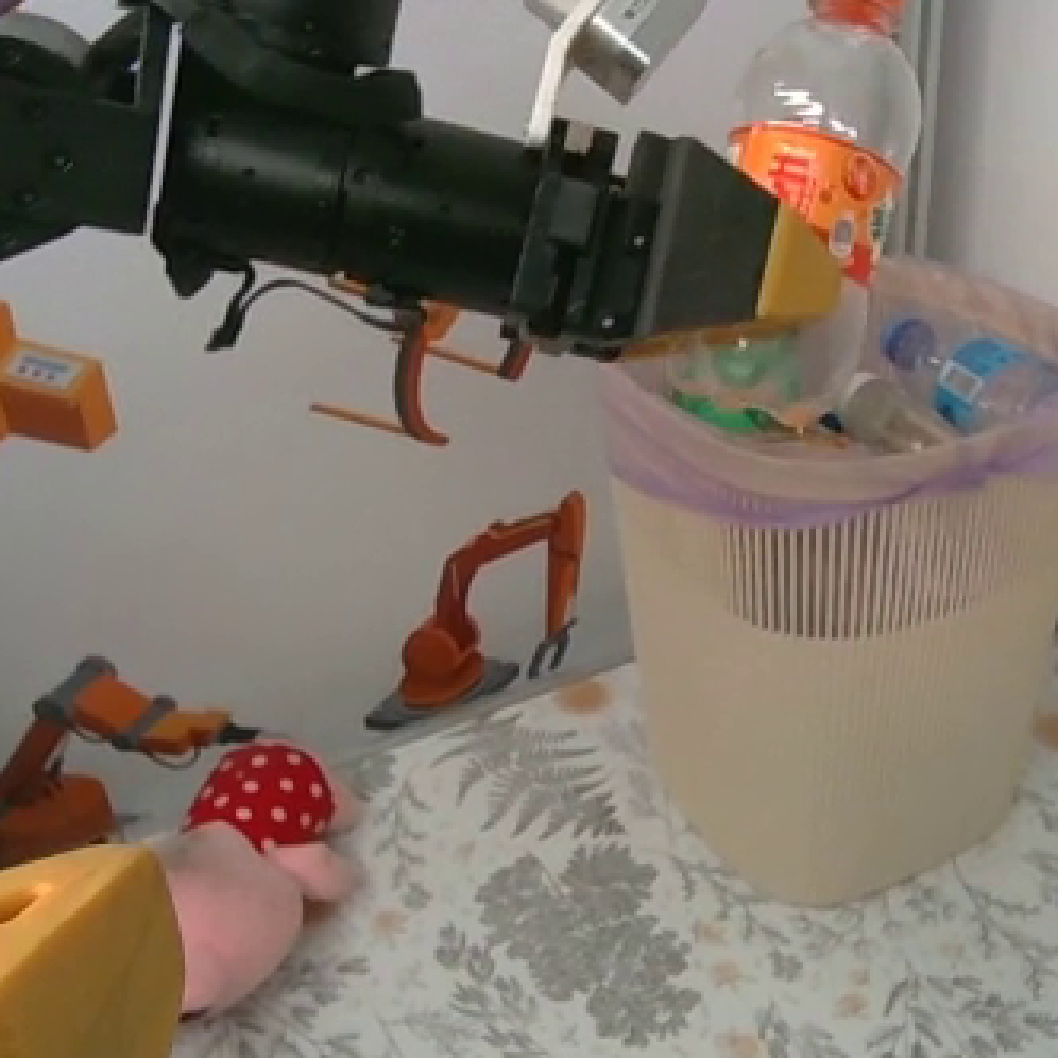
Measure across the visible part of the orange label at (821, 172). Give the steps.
Physical size ~ 5.6 cm
Endpoints: (775, 126), (885, 236)
Size in pixels = sqrt((885 - 775)**2 + (236 - 126)**2) = 156 px
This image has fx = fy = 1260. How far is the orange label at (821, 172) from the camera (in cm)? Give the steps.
Distance = focal length * physical size / size in pixels = 1260 * 5.6 / 156 = 45.2 cm
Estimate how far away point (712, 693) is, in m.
0.683
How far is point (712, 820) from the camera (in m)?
0.745
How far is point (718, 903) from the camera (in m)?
0.725
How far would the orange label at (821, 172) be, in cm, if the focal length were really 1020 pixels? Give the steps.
Distance = focal length * physical size / size in pixels = 1020 * 5.6 / 156 = 36.6 cm
